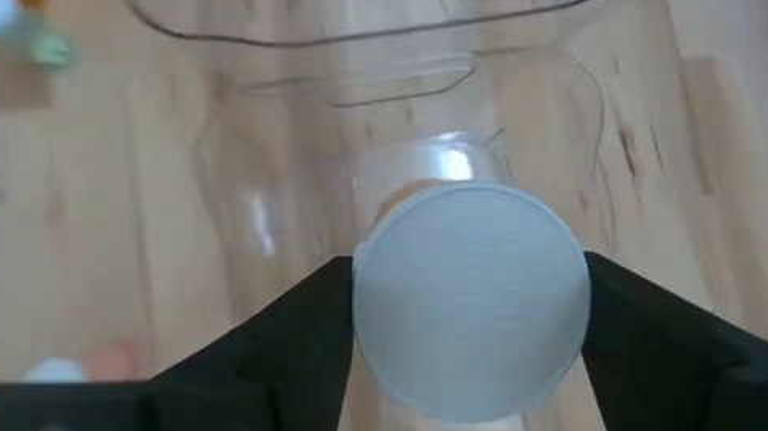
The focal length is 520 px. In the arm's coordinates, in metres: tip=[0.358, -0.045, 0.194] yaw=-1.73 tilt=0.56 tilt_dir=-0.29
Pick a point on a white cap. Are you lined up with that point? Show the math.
White cap: pixel (469, 295)
Going straight down, the gripper lands at: (444, 274)
Error right in the picture ≈ 0.003 m
Error up in the picture ≈ -0.004 m
Picture right, in the arm's axes = (cos(yaw), sin(yaw)) = (cos(-1.73), sin(-1.73)) = (-0.159, -0.987)
Picture up, in the arm's axes = (-sin(yaw), cos(yaw)) = (0.987, -0.159)
Move = error right × picture right + error up × picture up = 0.003 × (-0.159, -0.987) + (-0.004) × (0.987, -0.159) = (-0.004, -0.002) m
Target = tip + move = (0.358, -0.045) + (-0.004, -0.002) = (0.354, -0.047) m
Distance to move = √((-0.004)² + (-0.002)²) = 0.004 m
Lined up (within 0.02 m)? 0.004 < 0.02, so yes
